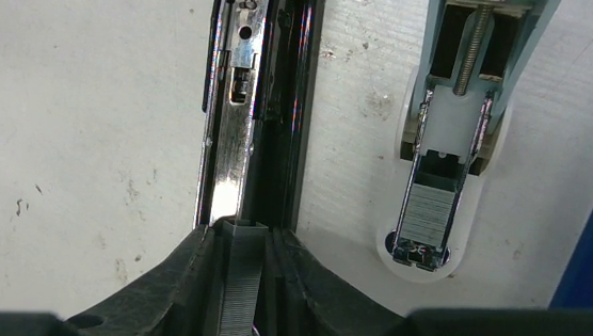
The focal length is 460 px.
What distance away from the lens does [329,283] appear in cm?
9.5

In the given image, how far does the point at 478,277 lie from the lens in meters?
0.154

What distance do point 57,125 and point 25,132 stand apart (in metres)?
0.019

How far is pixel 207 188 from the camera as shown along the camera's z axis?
0.143 meters

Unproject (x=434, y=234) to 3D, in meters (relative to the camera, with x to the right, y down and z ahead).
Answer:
(0.040, 0.019, 0.138)

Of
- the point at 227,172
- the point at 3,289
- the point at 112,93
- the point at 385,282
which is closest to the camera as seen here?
the point at 227,172

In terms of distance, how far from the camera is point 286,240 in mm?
126

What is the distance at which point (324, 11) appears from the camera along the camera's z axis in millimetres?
157

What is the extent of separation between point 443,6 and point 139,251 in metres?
0.150

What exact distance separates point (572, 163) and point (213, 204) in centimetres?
10.7

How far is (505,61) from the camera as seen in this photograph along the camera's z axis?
0.370 feet

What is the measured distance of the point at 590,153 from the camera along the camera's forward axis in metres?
0.142

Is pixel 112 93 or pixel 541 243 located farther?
pixel 112 93

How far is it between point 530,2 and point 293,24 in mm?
76

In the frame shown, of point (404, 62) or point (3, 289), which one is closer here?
point (404, 62)

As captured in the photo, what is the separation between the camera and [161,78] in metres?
0.178

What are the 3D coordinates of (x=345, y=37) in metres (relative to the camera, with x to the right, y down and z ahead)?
(0.016, -0.043, 0.157)

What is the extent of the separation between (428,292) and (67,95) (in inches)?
6.44

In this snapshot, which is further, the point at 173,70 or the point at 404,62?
the point at 173,70

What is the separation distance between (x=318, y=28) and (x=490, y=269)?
9.6 cm

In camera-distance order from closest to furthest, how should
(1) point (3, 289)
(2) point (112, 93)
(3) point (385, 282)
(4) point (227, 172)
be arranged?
1. (4) point (227, 172)
2. (3) point (385, 282)
3. (2) point (112, 93)
4. (1) point (3, 289)

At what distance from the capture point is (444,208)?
0.136 meters

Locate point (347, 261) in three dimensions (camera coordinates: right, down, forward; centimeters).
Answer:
(1.8, 3.3, 16.6)
